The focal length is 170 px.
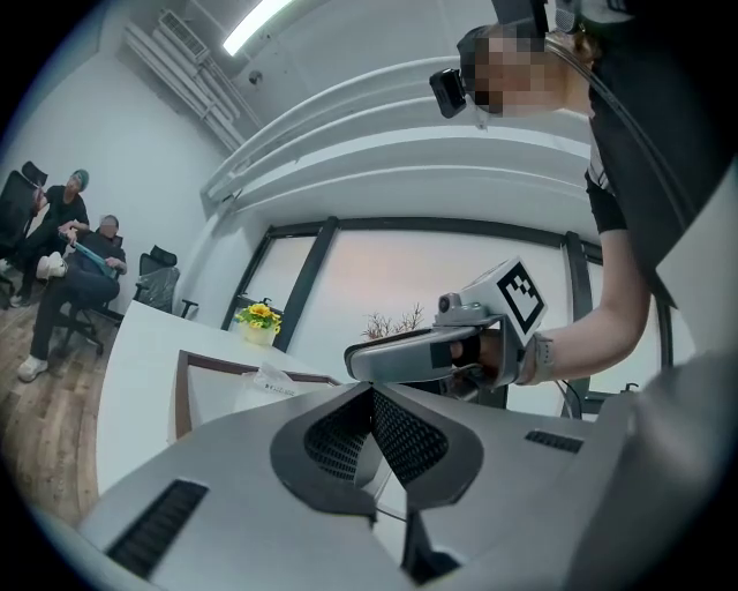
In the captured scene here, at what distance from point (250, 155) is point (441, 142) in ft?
5.060

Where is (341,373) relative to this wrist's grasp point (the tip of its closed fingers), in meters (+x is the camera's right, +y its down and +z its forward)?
(-0.178, 0.400, 0.862)

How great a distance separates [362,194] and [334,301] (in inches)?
29.82

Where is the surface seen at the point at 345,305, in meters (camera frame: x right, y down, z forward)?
(-0.166, 0.057, 1.127)

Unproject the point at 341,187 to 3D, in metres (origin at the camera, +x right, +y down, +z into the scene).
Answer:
(-0.200, -0.760, 1.091)

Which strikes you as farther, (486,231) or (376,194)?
(376,194)

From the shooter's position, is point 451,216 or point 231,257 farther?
point 231,257

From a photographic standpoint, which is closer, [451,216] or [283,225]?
[451,216]

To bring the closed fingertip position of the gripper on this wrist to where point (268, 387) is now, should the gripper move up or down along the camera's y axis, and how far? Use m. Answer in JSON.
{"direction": "down", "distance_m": 0.033}

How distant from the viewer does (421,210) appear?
3.449 feet

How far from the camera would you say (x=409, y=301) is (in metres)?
0.971

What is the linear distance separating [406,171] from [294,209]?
3.469 ft

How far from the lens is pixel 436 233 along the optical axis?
1063mm

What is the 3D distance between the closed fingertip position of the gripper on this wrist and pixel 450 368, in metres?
0.052

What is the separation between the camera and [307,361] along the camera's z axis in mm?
1082

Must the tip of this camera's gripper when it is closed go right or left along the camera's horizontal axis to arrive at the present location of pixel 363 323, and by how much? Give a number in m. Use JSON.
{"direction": "left", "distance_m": 0.049}

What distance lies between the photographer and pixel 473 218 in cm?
94.5

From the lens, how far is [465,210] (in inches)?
36.14

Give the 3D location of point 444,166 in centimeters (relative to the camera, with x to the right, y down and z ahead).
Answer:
(42.3, -74.5, 82.1)

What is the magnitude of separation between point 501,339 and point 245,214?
7.921 feet

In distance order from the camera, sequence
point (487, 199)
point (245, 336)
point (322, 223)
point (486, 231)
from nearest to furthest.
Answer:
point (245, 336)
point (487, 199)
point (486, 231)
point (322, 223)

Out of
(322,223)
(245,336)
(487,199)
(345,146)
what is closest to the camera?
(245,336)

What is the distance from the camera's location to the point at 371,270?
3.759 feet

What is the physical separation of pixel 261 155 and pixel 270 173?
1.129 metres

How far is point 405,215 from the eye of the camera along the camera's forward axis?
113.3 centimetres

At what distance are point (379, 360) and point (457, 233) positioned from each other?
1130 mm

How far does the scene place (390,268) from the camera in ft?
3.605
